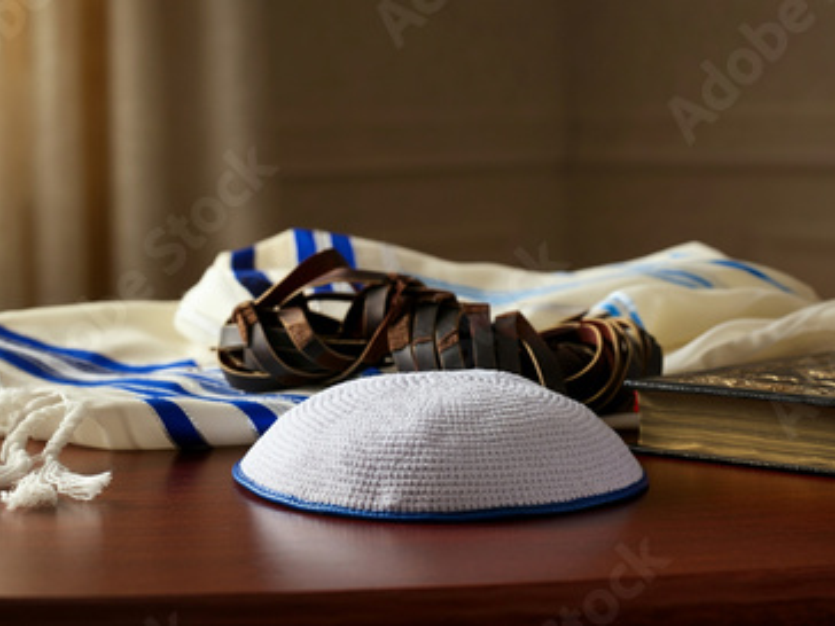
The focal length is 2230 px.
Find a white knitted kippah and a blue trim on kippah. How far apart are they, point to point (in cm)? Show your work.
White knitted kippah: pixel (441, 452), depth: about 91.0 cm
Blue trim on kippah: pixel (439, 517), depth: about 90.6 cm
Difference in the image plane: about 2.6 cm
Depth difference = 91.0 - 90.6 = 0.4 cm
Distance = sqrt(difference in the image plane^2 + depth difference^2) = sqrt(2.6^2 + 0.4^2) = 2.6 cm
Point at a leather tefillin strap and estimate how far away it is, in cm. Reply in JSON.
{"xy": [420, 338], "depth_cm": 111.3}
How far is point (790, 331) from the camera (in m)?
1.287
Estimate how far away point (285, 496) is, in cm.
93.8
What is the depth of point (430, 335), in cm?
111.0
